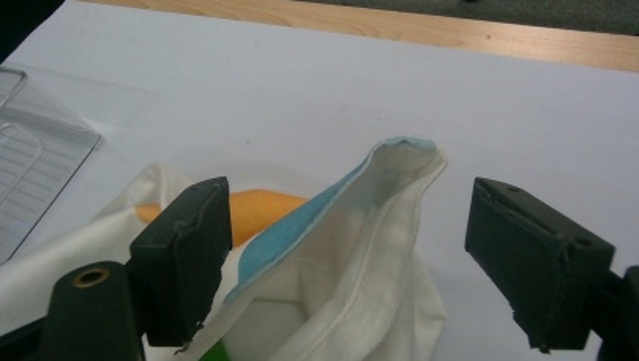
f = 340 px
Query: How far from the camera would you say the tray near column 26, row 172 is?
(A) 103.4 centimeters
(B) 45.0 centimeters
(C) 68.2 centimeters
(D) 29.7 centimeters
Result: D
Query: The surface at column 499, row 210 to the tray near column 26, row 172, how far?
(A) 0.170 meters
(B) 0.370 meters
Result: B
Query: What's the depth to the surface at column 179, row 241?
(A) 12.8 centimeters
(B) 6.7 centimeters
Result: B
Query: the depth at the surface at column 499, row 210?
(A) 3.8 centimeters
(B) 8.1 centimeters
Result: B
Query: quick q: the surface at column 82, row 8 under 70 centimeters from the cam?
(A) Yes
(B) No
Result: A
